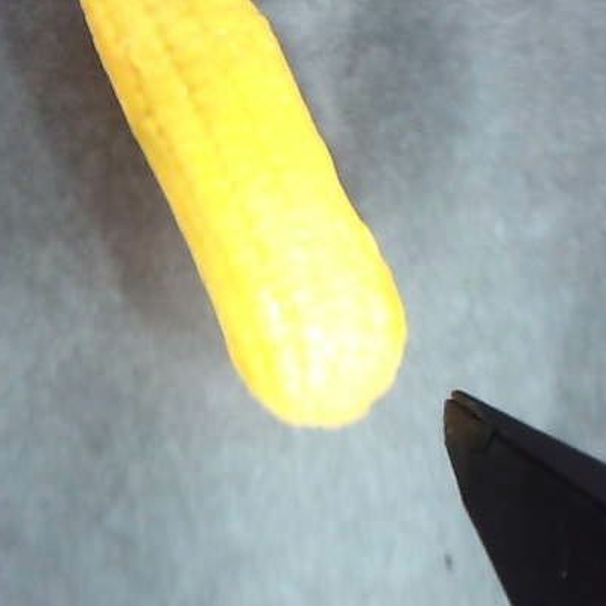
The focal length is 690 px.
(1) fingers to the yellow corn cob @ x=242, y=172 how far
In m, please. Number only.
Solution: 0.055
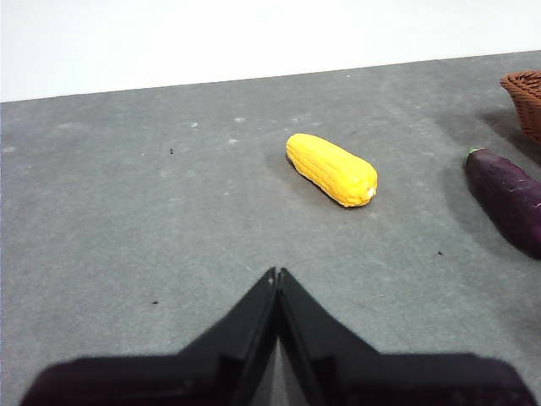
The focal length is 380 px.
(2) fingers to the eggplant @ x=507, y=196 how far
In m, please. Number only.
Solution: 0.267
